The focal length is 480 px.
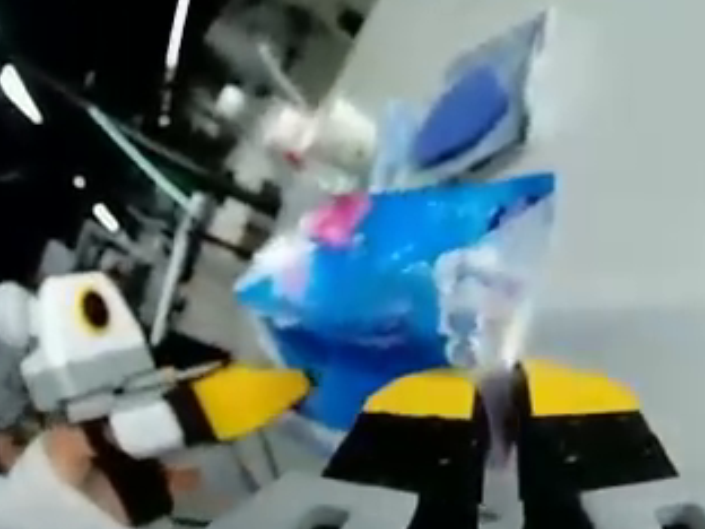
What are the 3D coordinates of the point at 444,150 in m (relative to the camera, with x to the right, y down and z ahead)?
(0.066, -0.083, 0.338)

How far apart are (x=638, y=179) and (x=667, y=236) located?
0.04 metres

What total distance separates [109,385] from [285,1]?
4.63m

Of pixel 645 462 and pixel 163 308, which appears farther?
pixel 163 308

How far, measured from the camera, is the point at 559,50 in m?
0.27

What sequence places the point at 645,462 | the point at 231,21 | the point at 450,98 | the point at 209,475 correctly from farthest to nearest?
the point at 231,21 > the point at 209,475 > the point at 450,98 > the point at 645,462

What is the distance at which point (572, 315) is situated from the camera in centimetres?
19.9

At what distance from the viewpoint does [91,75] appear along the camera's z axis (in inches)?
166.51

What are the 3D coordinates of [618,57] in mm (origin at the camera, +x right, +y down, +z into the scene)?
(146, -113, 218)

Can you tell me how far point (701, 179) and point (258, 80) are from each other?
4976 millimetres

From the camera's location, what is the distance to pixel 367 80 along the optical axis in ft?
2.26

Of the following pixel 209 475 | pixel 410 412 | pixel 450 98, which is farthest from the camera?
pixel 209 475

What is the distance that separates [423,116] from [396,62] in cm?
21.7

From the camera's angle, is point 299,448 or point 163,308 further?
point 163,308

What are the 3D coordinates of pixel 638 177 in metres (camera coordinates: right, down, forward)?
(0.128, -0.036, 0.186)

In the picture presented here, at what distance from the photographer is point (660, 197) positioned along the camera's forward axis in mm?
171

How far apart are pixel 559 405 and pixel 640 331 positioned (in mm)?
106

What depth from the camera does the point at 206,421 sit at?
19.4 cm

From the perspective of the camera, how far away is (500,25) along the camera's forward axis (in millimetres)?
360

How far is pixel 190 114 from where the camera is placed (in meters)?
4.73

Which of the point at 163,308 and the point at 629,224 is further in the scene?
the point at 163,308

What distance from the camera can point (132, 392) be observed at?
0.786ft

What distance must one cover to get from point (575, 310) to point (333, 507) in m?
0.17
